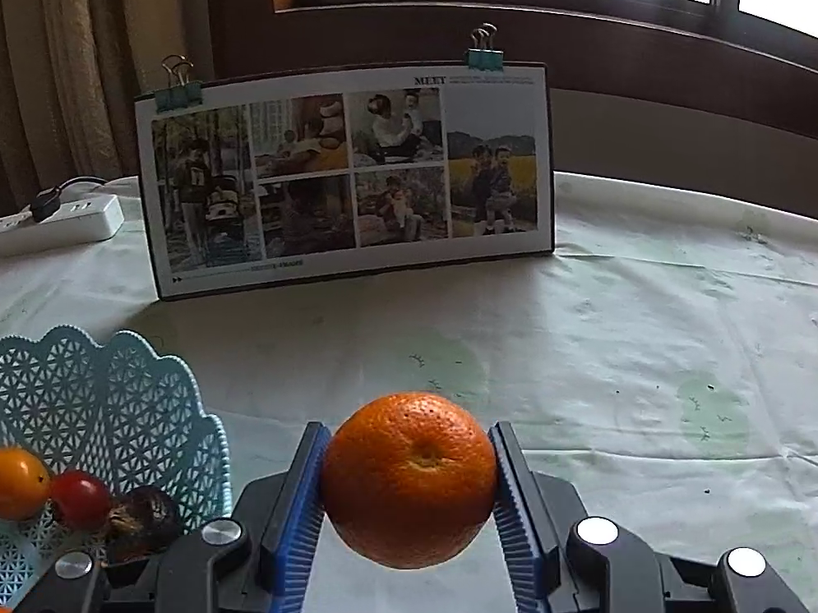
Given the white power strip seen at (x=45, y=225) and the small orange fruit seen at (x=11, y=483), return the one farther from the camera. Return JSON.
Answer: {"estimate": "white power strip"}
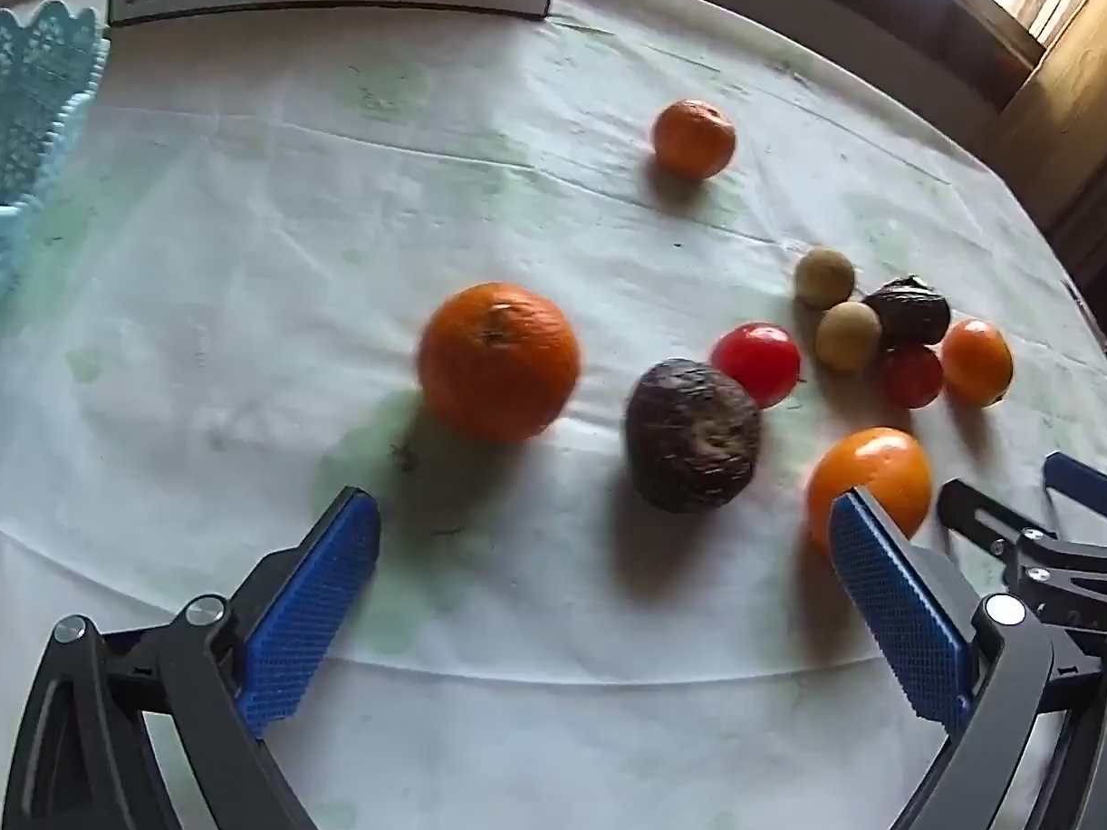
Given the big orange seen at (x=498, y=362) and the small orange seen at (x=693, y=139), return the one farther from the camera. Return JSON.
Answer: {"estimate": "small orange"}
